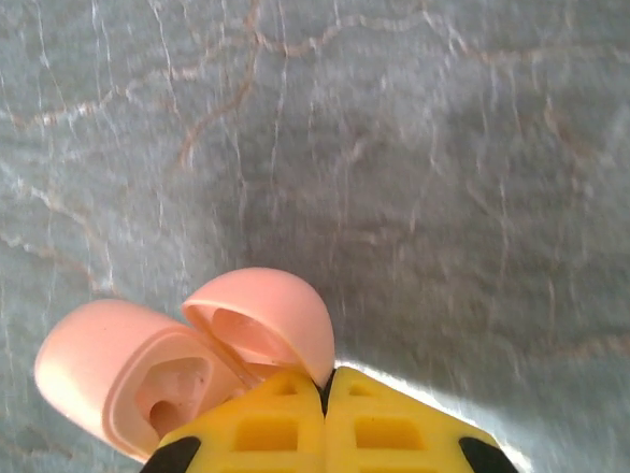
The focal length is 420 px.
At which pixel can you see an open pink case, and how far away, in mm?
[141, 381], 69 mm

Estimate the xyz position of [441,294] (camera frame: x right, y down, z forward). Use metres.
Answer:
(0.028, 0.013, 0.091)

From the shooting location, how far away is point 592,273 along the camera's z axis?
0.257 feet

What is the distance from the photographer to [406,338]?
0.097m

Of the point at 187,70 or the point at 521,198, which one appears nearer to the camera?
the point at 521,198

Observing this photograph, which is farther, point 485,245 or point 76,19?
point 76,19

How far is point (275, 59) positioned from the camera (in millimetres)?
95

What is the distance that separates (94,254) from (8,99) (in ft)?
0.185

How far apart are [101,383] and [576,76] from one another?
0.312 feet

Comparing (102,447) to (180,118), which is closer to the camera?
(180,118)

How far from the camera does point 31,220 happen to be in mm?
143

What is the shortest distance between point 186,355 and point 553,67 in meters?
0.085

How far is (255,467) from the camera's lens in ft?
0.191

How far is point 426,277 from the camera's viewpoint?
92mm

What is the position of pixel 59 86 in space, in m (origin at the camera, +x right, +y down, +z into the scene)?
(-0.075, -0.044, 0.124)

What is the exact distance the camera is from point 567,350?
8.3 cm

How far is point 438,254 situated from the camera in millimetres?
90
